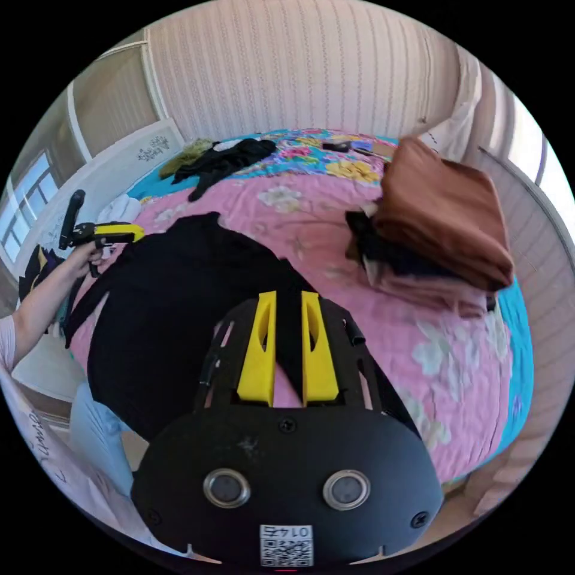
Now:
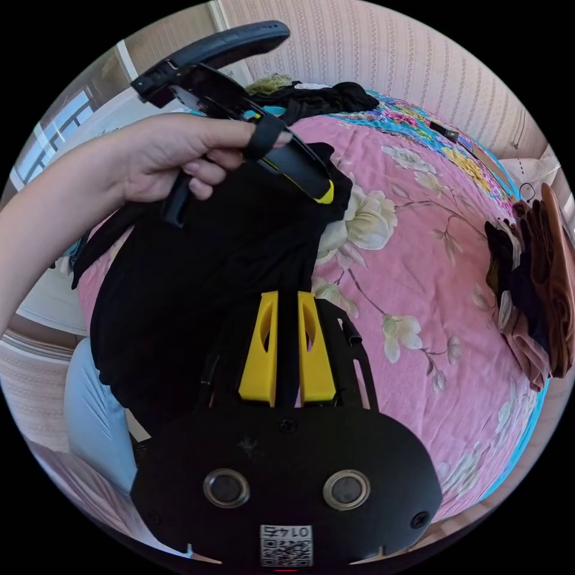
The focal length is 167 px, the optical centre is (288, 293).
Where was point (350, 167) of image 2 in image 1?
[230, 223]
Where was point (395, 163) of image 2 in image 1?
[263, 205]
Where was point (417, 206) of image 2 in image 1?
[271, 231]
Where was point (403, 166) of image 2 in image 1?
[268, 205]
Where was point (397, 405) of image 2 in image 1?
hidden
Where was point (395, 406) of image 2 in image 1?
hidden
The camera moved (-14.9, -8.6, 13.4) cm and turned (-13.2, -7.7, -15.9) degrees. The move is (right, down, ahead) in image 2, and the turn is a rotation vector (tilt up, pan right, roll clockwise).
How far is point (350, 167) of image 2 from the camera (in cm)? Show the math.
Same point in image 1: (230, 223)
Lens distortion: too large to triangulate
Depth by eye ≈ 24.2 cm
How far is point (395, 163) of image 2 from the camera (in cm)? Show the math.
Same point in image 1: (263, 205)
Lens distortion: too large to triangulate
Depth by eye ≈ 23.6 cm
